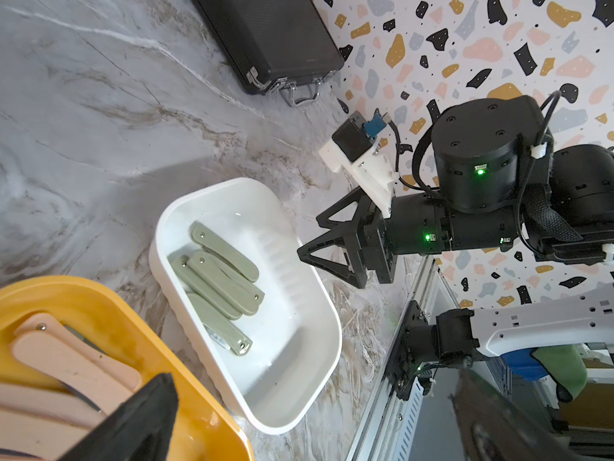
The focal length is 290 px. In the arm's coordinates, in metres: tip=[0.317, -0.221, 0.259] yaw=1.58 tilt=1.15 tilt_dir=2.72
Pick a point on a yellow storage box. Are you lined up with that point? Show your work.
Yellow storage box: at (185, 382)
Where the gripper would land, going straight down: (124, 393)
Offset right in the picture ~ 0.028 m
Offset up in the picture ~ 0.007 m
Picture right, in the arm's axes = (cos(yaw), sin(yaw)) = (cos(1.58), sin(1.58)) = (-0.009, 1.000)
Picture up, in the arm's axes = (-sin(yaw), cos(yaw)) = (-1.000, -0.009)
Move = offset right * picture right + offset up * picture up = 0.028 * (-0.009, 1.000) + 0.007 * (-1.000, -0.009) = (-0.007, 0.028) m
Goal = tip + move = (0.317, -0.221) + (-0.007, 0.028) = (0.310, -0.193) m
Length of the move = sqrt((-0.007)**2 + 0.028**2) = 0.029 m
Lined up (within 0.02 m)? 0.029 >= 0.02, so no
